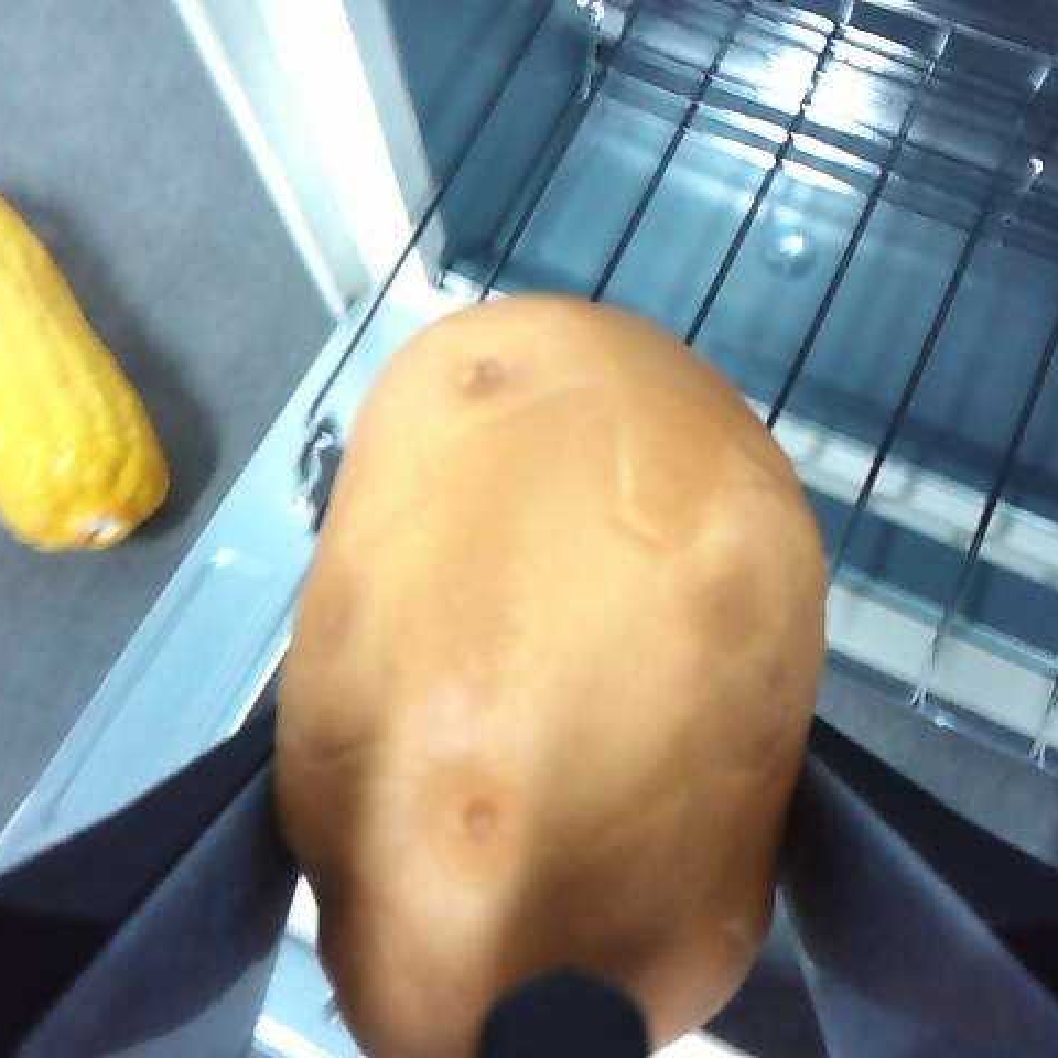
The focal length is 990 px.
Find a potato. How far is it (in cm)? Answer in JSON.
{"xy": [549, 671], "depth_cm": 8.2}
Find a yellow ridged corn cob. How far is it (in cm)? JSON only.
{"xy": [56, 435], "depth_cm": 26.6}
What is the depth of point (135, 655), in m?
0.261
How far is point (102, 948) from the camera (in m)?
0.075
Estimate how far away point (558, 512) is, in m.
0.087
